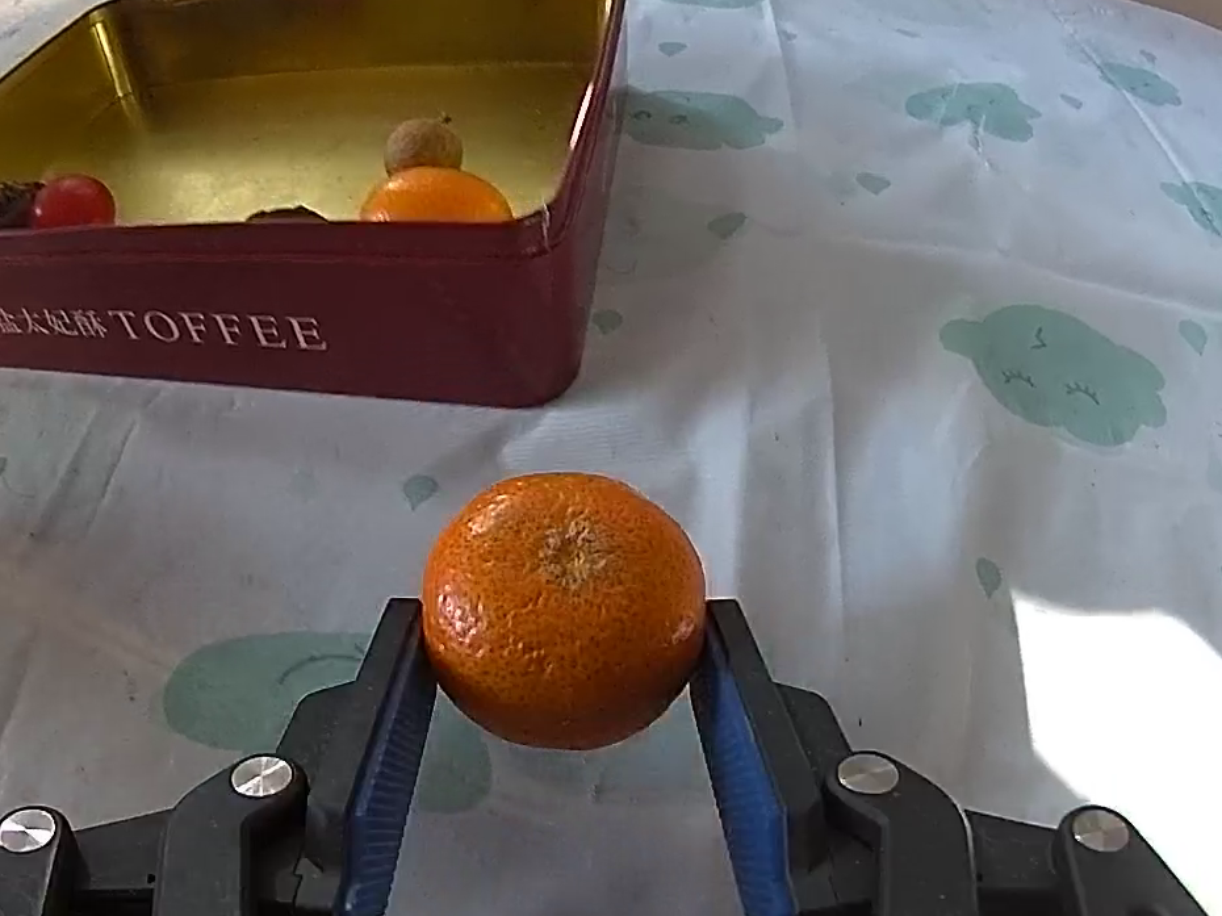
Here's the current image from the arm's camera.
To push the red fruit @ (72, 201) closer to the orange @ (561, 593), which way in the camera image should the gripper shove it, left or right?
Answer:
right
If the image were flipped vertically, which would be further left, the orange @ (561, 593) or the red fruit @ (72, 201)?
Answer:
the red fruit
